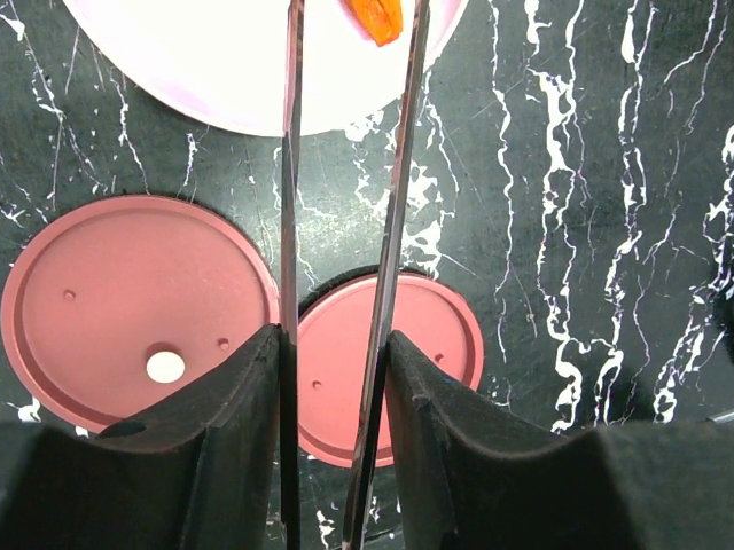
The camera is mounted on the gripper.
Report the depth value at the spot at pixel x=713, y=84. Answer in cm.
34.9 cm or so.

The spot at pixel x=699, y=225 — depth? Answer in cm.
Roughly 39.1 cm from the viewpoint.

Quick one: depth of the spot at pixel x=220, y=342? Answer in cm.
Around 29.3 cm.

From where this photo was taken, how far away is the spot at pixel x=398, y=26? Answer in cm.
Roughly 25.1 cm from the viewpoint.

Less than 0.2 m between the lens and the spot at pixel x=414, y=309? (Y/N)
N

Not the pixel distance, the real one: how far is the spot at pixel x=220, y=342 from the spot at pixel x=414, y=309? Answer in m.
About 0.125 m.

